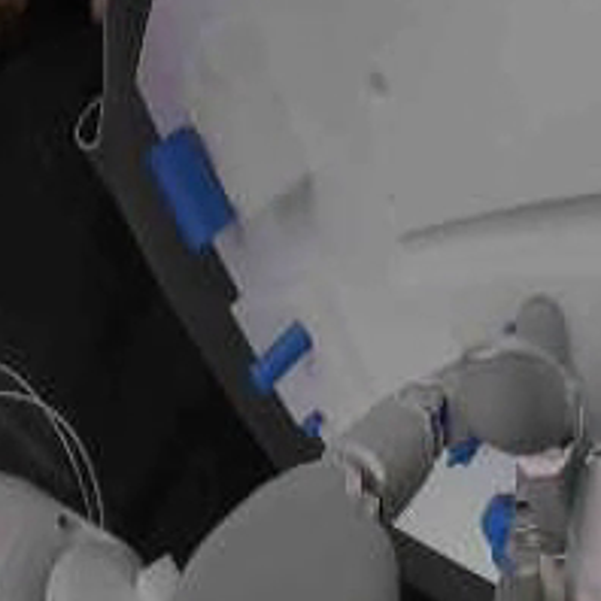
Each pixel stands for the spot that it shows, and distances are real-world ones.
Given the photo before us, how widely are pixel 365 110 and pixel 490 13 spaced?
2.34 inches

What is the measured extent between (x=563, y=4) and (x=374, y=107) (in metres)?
0.067

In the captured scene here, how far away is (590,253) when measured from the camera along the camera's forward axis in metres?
0.094

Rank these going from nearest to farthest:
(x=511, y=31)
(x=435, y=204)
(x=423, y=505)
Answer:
(x=511, y=31) < (x=435, y=204) < (x=423, y=505)

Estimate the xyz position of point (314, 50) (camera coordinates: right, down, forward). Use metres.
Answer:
(0.000, -0.074, 0.150)

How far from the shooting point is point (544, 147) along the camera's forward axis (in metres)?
0.087

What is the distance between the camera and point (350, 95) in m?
0.145

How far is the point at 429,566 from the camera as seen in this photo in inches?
14.12

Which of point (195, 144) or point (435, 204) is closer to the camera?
point (435, 204)

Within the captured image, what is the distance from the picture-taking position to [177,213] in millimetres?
270

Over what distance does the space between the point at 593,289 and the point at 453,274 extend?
56mm

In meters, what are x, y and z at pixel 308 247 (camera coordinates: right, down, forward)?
(0.003, -0.022, 0.223)

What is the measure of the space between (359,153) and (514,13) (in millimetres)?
80

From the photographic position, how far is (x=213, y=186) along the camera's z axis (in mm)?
270

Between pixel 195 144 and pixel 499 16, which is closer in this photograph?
pixel 499 16

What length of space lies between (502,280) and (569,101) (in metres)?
0.050

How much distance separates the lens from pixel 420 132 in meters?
0.120

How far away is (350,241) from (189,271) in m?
0.315

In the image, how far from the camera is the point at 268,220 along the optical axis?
24.8 cm

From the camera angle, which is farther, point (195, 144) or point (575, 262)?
point (195, 144)

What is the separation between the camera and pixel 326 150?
174mm

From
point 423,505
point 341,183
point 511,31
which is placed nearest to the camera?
point 511,31

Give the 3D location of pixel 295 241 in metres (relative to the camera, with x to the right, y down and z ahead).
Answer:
(-0.003, -0.025, 0.231)
